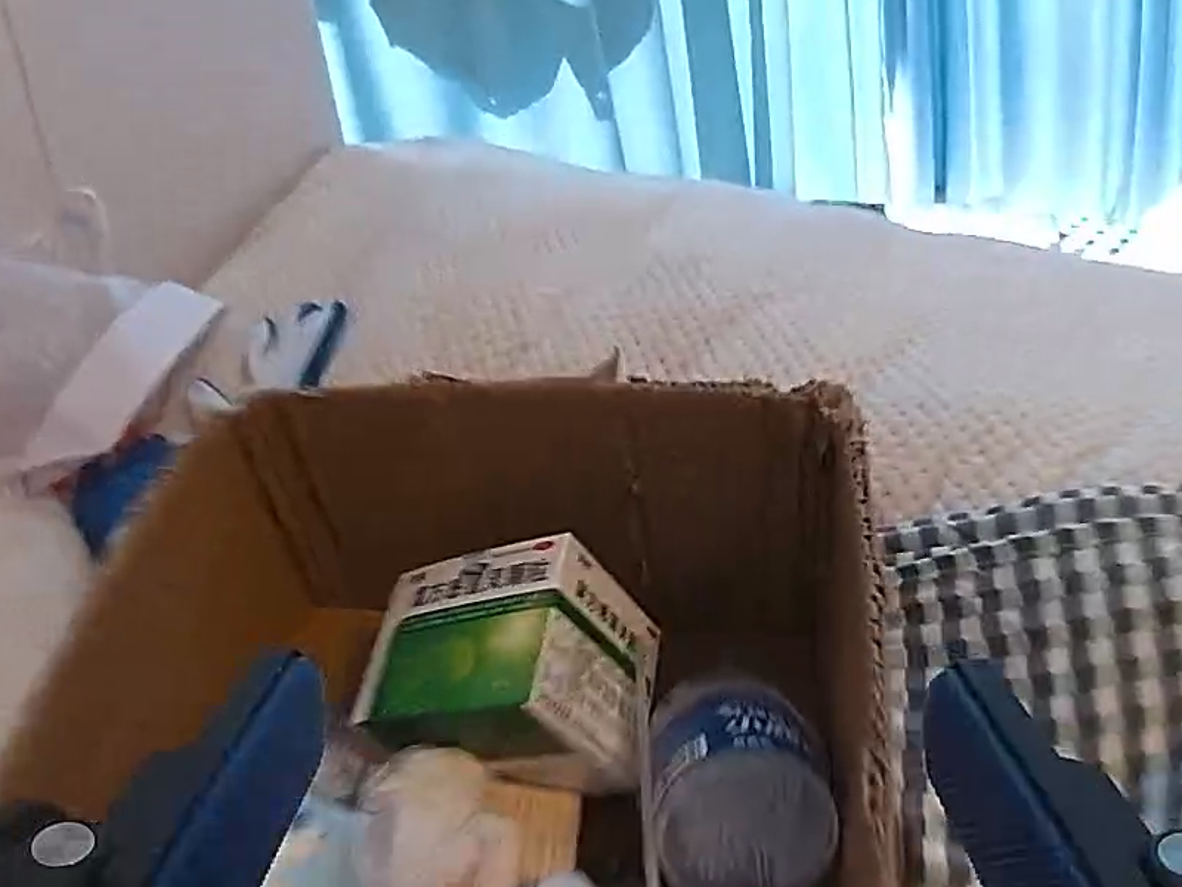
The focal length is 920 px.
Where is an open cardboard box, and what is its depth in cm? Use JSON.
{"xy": [553, 447], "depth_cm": 36.3}
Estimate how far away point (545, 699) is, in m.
0.30
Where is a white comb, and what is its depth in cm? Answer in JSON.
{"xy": [656, 883], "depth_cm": 27.1}
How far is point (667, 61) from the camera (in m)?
1.37
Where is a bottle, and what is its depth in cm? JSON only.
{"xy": [745, 787], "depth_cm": 27.3}
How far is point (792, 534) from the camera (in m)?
0.37
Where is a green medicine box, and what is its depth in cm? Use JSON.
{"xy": [508, 639], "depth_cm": 31.8}
